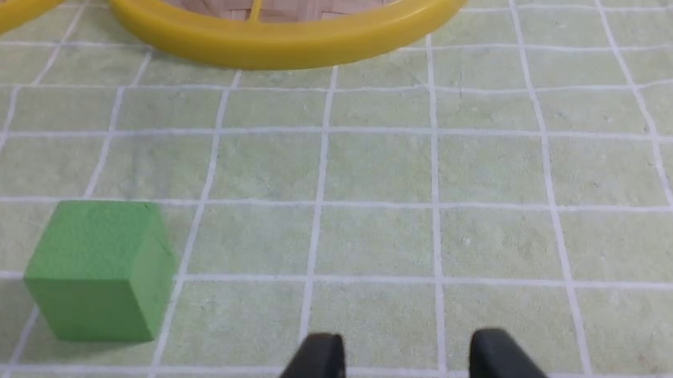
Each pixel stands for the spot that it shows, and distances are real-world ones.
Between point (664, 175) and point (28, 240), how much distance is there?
0.856 feet

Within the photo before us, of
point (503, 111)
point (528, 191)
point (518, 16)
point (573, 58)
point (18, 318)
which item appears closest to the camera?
point (18, 318)

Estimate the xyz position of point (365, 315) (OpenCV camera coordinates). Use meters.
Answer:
(0.010, 0.045, 0.263)

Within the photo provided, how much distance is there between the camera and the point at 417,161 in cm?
32.0

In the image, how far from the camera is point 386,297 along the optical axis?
0.27 meters

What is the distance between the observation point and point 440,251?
0.28m

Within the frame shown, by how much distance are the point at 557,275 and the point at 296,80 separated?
6.47 inches

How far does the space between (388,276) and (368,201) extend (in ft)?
0.13

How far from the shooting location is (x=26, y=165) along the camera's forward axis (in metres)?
0.33

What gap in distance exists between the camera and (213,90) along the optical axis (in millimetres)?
360

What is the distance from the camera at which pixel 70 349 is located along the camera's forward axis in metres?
0.26

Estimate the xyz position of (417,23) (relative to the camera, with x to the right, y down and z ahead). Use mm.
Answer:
(42, -86, 384)

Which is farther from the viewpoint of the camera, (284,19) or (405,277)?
(284,19)

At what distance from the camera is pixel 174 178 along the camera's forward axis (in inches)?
12.59

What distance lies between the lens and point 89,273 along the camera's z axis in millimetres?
237

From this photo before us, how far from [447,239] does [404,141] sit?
6.1cm

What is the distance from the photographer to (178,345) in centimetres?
25.8

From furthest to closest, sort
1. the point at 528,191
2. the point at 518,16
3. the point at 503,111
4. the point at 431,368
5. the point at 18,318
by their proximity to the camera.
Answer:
1. the point at 518,16
2. the point at 503,111
3. the point at 528,191
4. the point at 18,318
5. the point at 431,368

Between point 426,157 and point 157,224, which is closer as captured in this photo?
point 157,224

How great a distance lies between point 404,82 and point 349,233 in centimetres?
10.4

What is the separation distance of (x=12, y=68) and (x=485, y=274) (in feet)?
0.86

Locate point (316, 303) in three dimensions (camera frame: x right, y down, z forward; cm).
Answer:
(-0.7, 4.2, 26.8)

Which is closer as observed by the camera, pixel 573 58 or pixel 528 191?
pixel 528 191
